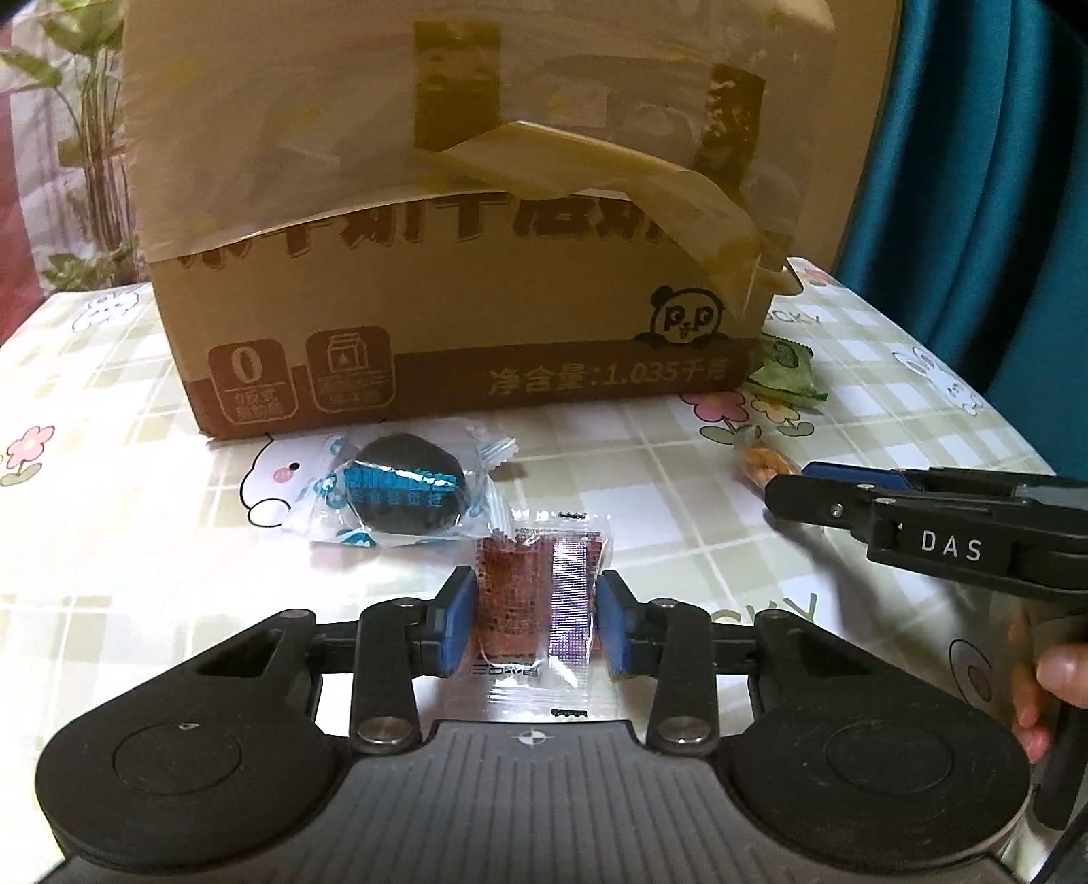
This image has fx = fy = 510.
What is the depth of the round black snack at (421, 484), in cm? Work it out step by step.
Real size: about 4.0 cm
Edge pixels: (345, 484), (466, 484)
Apparent size = 466 - 345 = 121 px
Depth = focal length * real size / apparent size = 510 * 4.0 / 121 = 16.9 cm
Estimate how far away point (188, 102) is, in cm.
10.6
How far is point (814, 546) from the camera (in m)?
0.18
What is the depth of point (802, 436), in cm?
23.5
